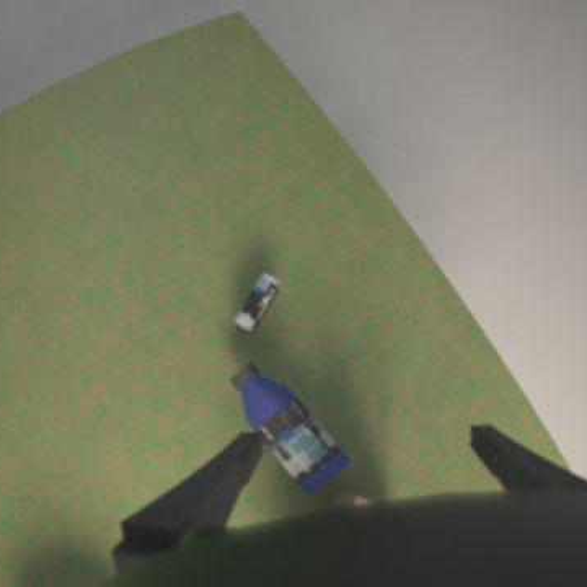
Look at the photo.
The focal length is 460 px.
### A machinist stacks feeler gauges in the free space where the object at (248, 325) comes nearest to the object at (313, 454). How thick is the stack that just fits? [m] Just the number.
0.034

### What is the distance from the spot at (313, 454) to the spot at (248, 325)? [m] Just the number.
0.144

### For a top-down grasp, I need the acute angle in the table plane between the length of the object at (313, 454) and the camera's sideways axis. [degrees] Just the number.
51

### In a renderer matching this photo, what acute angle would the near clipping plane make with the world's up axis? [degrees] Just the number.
70

